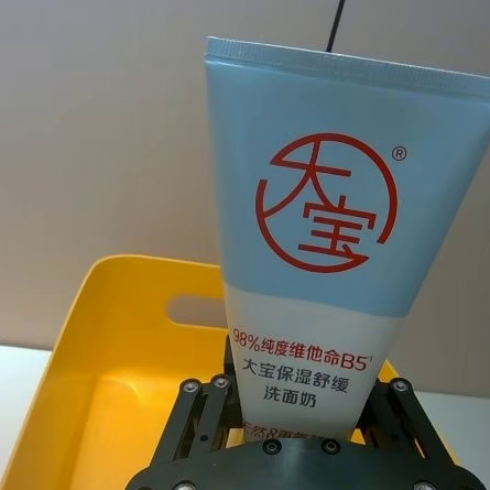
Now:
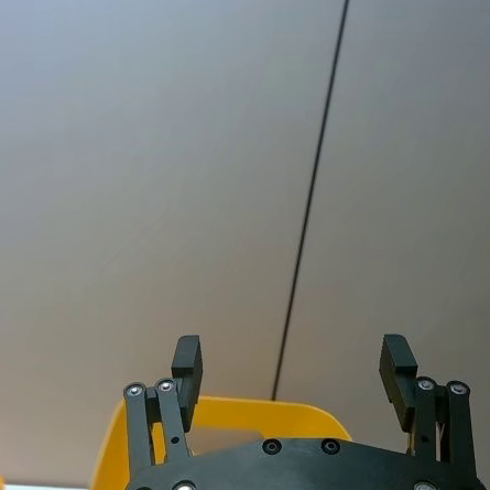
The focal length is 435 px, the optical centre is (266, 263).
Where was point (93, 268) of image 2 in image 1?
[59, 95]
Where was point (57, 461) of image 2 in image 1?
[29, 321]
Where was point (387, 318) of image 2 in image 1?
hidden
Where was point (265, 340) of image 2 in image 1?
hidden
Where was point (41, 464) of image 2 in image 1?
[11, 323]
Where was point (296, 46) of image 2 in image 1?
out of view
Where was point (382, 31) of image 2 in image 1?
out of view
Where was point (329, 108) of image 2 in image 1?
out of view
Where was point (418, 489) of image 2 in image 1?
on the gripper
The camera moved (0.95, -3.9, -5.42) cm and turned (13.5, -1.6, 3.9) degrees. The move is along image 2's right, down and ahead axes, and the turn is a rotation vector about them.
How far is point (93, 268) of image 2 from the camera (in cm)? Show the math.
In image 1: (59, 95)
Lens distortion: small
Without the rotation = (59, 95) rotated by (-13.5, 1.6, -3.9) degrees = (78, 219)
Parallax in y = 219 − 268 = -49 px
Pixels from centre = 219 − 263 = -44 px
Depth = (focal length × move down − pixels from centre × move ahead) ÷ parallax = (435 × (-3.9) − (-44) × (-5.42)) ÷ (-49) = (-1696.5 − 238.48) ÷ (-49) = -1934.98 ÷ (-49) = 39.5 cm
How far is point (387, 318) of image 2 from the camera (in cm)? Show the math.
In image 1: hidden, so can't triangulate
Estimated depth ≈ 43.4 cm
